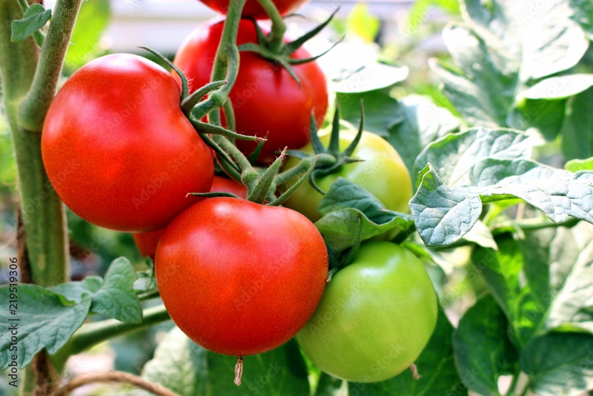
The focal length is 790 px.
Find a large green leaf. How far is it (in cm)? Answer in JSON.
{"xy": [472, 152], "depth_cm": 35.9}
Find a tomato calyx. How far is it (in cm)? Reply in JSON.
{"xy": [195, 104], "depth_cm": 31.9}
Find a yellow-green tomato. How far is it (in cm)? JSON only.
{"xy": [372, 316], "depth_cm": 32.5}
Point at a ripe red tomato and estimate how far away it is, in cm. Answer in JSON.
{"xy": [124, 145], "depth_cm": 30.4}
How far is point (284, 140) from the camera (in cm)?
37.8
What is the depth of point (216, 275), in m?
0.300
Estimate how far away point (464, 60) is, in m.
0.449
